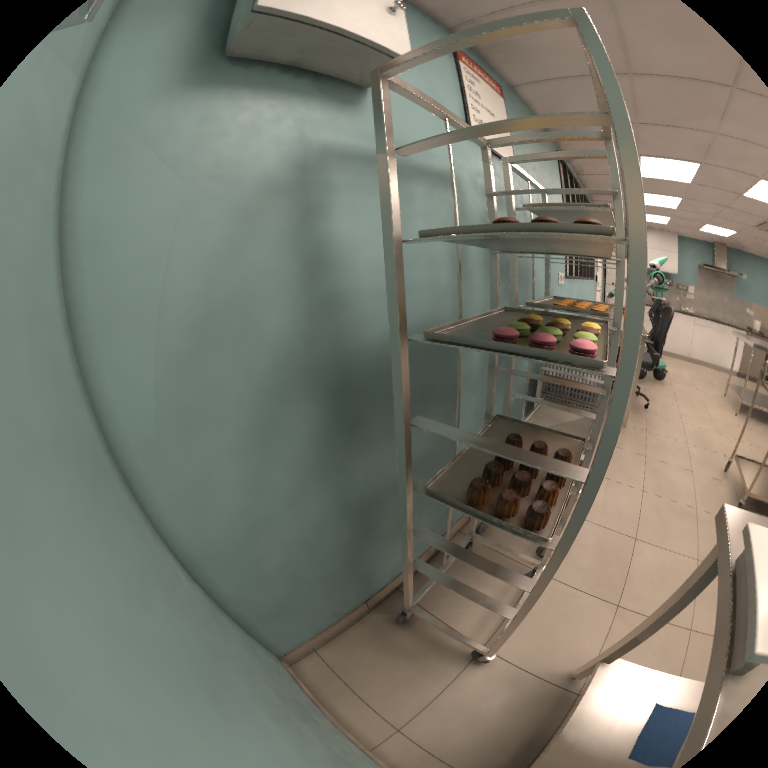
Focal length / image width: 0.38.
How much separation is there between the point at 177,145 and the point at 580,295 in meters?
3.26

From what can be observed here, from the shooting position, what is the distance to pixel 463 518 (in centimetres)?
134.7

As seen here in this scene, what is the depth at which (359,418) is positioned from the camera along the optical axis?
2.290ft

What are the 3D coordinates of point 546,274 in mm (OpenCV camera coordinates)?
(750, -505, 1142)

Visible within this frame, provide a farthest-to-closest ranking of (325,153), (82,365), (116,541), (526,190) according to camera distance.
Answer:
1. (526,190)
2. (325,153)
3. (82,365)
4. (116,541)

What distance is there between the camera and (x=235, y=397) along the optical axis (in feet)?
1.56

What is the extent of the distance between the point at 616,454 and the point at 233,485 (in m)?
2.35

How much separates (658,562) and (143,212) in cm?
215.1

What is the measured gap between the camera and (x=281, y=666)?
617 mm

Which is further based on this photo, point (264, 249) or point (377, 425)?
point (377, 425)

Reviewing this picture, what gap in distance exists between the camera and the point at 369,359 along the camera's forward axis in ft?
2.22

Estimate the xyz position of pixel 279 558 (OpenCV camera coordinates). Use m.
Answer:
(-0.262, 0.438, 0.612)

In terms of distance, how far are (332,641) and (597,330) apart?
131.2 centimetres

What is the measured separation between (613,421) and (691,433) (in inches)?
115.25

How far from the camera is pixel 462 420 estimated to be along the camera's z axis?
106.9 centimetres

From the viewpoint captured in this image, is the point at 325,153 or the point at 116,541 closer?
the point at 116,541

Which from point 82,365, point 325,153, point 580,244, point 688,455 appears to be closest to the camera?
point 82,365

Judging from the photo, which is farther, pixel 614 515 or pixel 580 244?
pixel 614 515

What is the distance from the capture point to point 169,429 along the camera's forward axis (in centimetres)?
39.5

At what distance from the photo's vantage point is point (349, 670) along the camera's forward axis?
27.38 inches

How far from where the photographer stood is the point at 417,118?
579 millimetres

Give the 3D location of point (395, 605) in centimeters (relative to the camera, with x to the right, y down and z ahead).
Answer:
(4.8, 92.0, 97.3)

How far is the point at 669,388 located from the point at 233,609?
4.51 m
